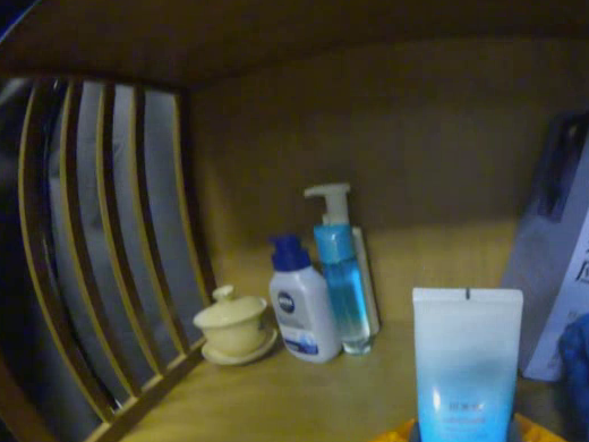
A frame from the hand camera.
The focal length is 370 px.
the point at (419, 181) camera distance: 37.8 cm.
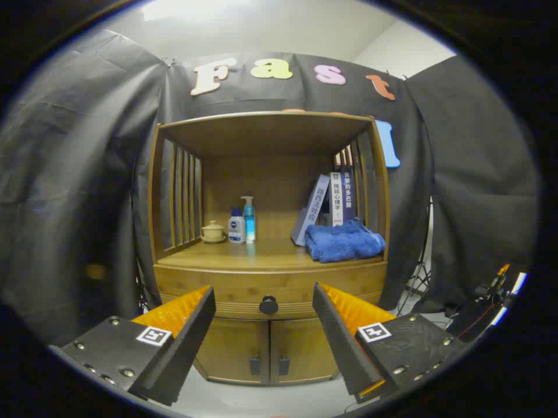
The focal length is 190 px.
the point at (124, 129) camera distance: 56.2 cm.
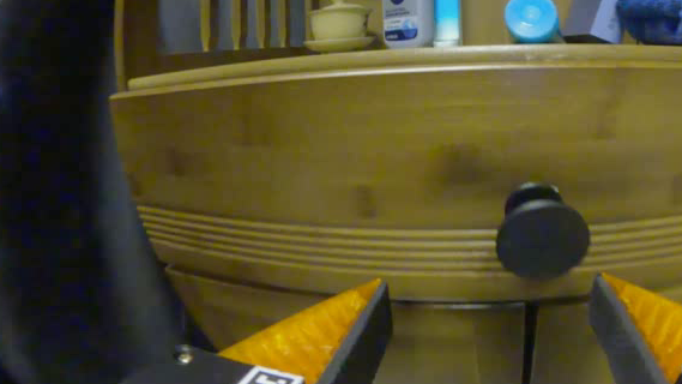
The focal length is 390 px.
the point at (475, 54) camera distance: 15.7 cm.
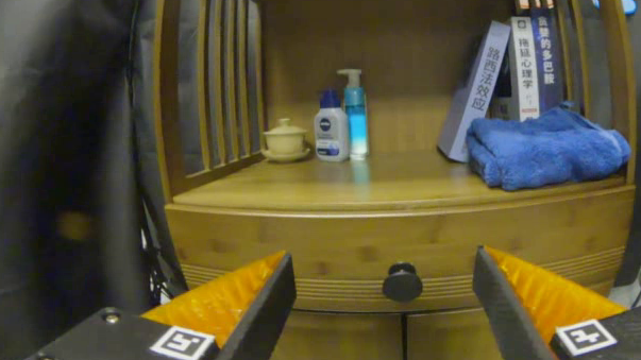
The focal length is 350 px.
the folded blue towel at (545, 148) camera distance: 29.9 cm.
